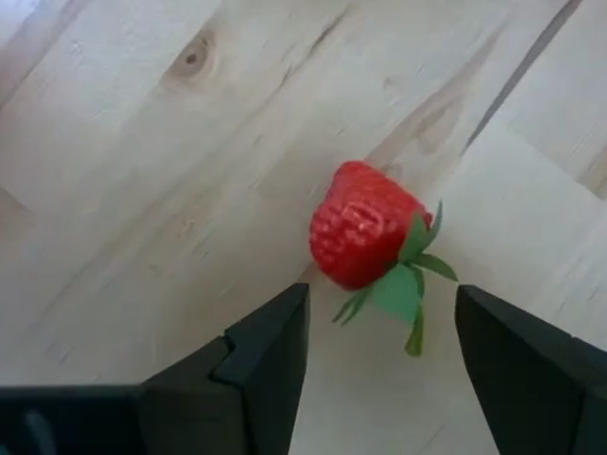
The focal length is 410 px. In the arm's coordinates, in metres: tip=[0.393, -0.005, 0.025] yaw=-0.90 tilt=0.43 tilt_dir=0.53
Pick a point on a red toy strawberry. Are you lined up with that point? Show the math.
Red toy strawberry: at (366, 238)
Where the gripper would land: (376, 296)
Error right in the image ≈ -0.006 m
Error up in the image ≈ 0.016 m
Image right, in the arm's axes = (cos(yaw), sin(yaw)) = (cos(-0.90), sin(-0.90)) = (0.622, -0.783)
Image up, in the arm's axes = (-sin(yaw), cos(yaw)) = (0.783, 0.622)
Move = error right × image right + error up × image up = -0.006 × (0.622, -0.783) + 0.016 × (0.783, 0.622) = (0.009, 0.015) m
Goal = tip + move = (0.393, -0.005) + (0.009, 0.015) = (0.402, 0.010) m
Length of the move = √(0.009² + 0.015²) = 0.017 m
Lined up (within 0.02 m)? 0.017 < 0.02, so yes
